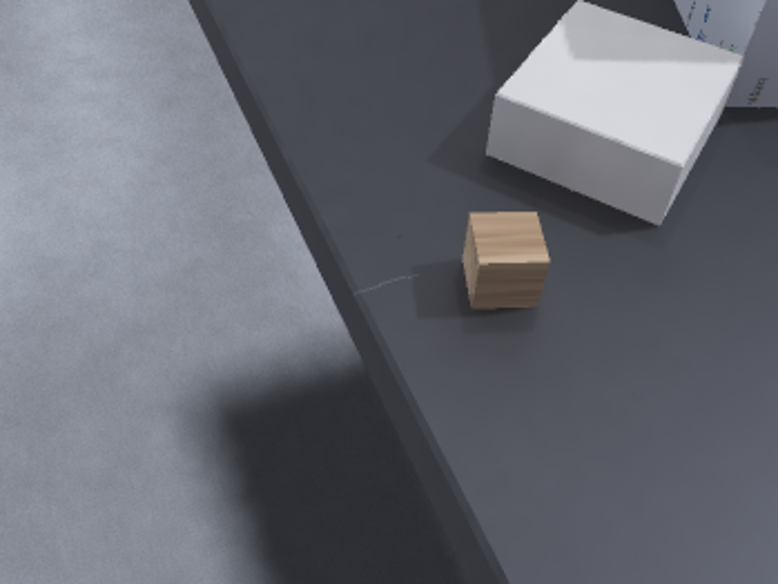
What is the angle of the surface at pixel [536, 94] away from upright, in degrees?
89
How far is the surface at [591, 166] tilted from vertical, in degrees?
0
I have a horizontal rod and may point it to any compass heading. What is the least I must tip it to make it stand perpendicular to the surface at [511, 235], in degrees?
90
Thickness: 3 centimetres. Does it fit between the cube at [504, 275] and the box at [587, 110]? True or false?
True.
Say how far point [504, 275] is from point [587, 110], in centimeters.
8
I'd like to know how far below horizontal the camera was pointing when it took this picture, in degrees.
50
